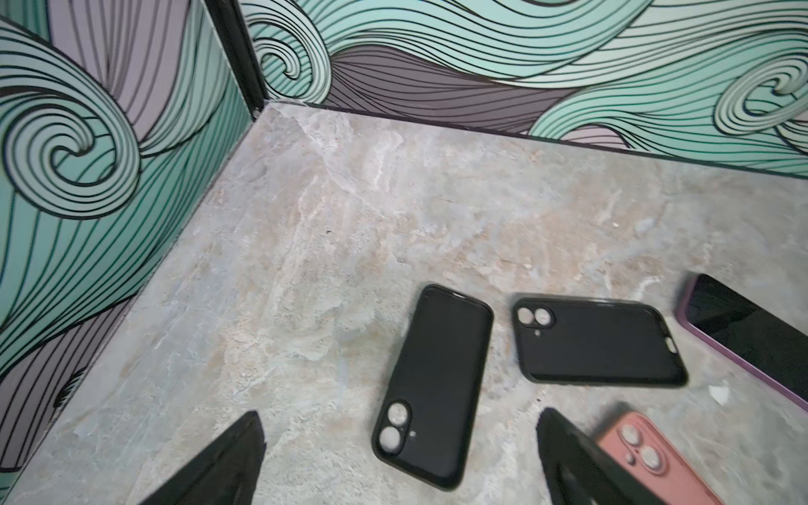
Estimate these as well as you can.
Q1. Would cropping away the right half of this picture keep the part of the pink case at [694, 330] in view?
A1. no

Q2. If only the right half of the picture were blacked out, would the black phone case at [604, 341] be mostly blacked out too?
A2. yes

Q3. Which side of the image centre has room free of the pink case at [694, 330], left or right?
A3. left

